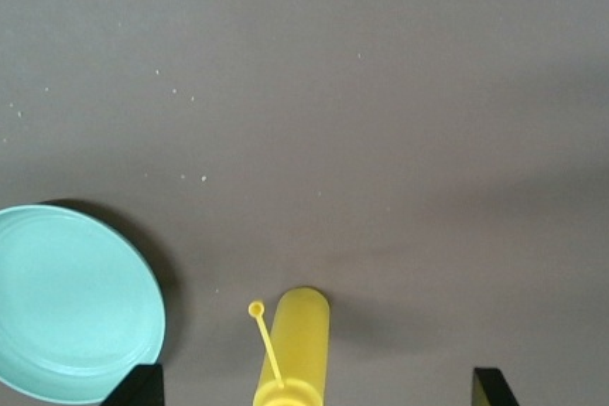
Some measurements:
Move the jaws to point at the yellow squeeze bottle seen at x=288, y=403: how far each way? Round it. Write numbers in words.
Answer:
One inch left, four inches down.
fingertips to the mint-green plate seen at x=55, y=306, forward component along the tool axis only? Round it. Write numbers in words.
Answer:
Thirteen inches.
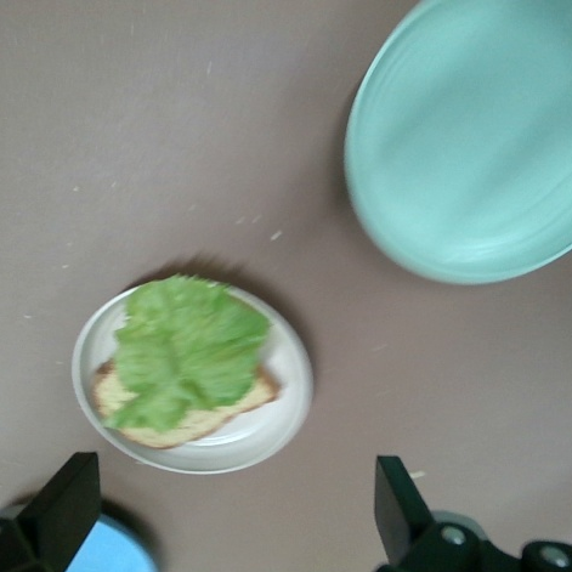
Move the jaws to point at the mint-green plate seen at x=503, y=124: how far each way? Round it. Write numbers in words.
Answer:
Seven inches right, six inches up.
fingertips to the mint-green plate seen at x=503, y=124, forward component along the tool axis only? Round it. Write numbers in words.
Answer:
Seven inches.
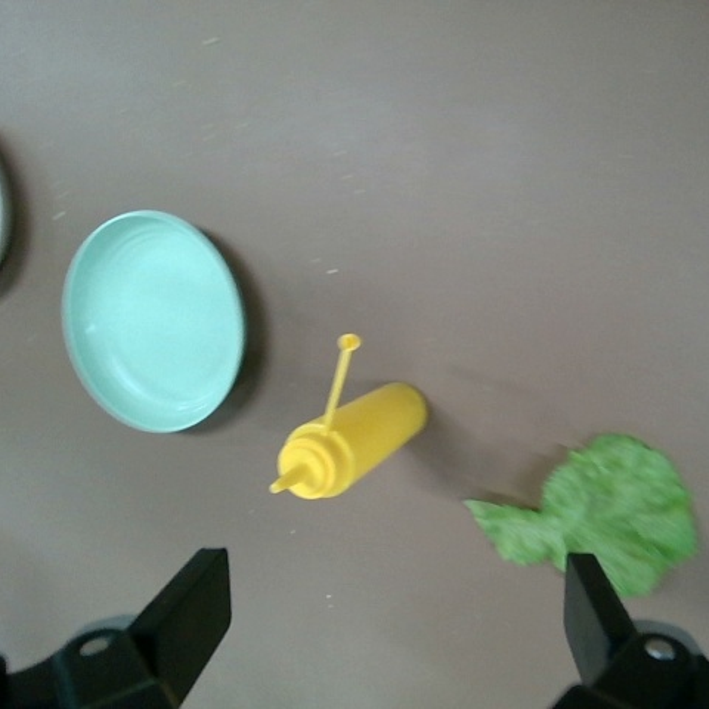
fingertips to the yellow bottle seen at x=334, y=449, forward component along the tool axis only? Round it. Write numbers in words.
Answer:
Seven inches.
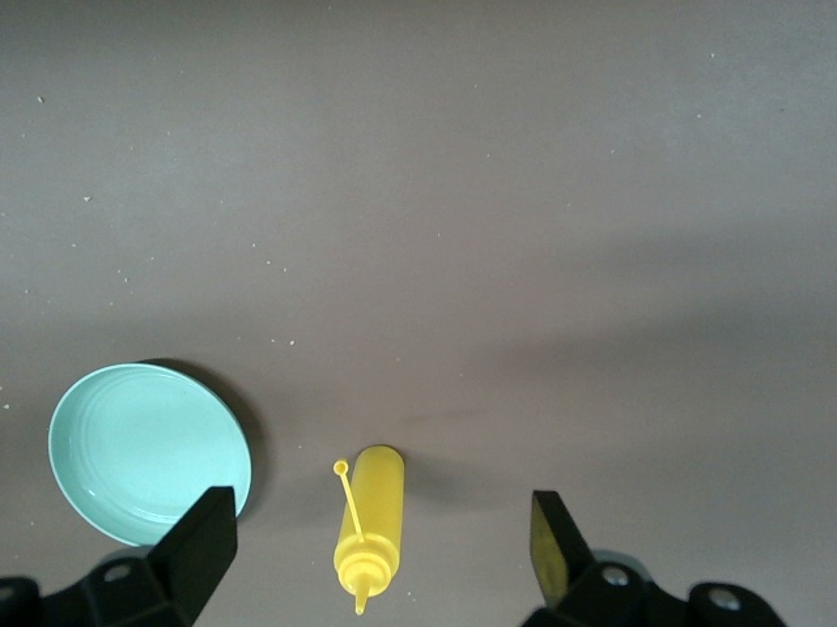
fingertips to the yellow squeeze bottle seen at x=368, y=554, forward component along the tool axis only? Round it. Write numbers in words.
Answer:
Seven inches.
